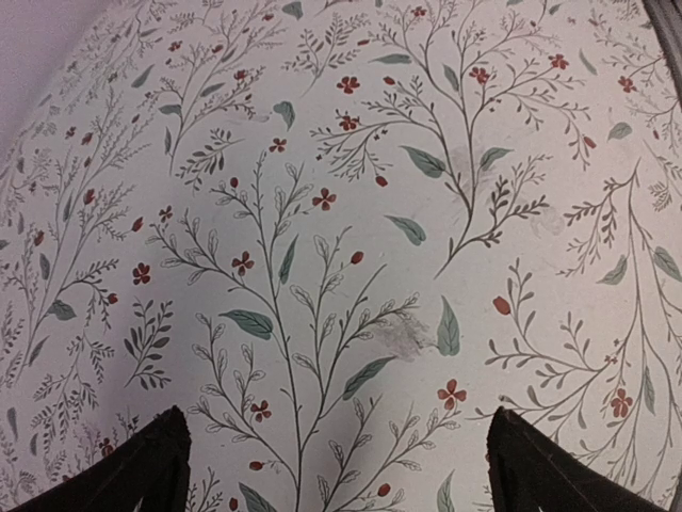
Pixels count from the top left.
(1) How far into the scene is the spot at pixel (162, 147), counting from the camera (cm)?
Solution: 25.7 centimetres
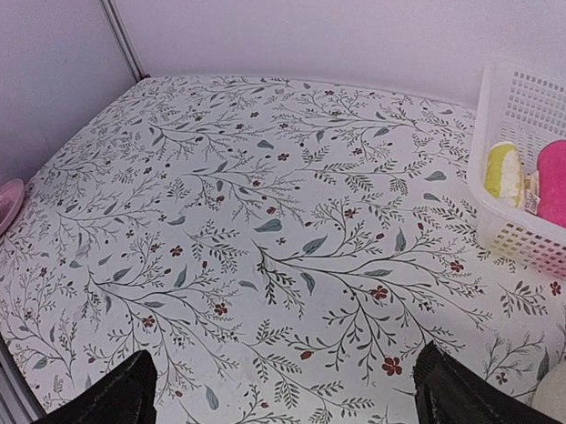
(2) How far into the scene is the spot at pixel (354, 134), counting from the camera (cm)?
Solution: 45.5 centimetres
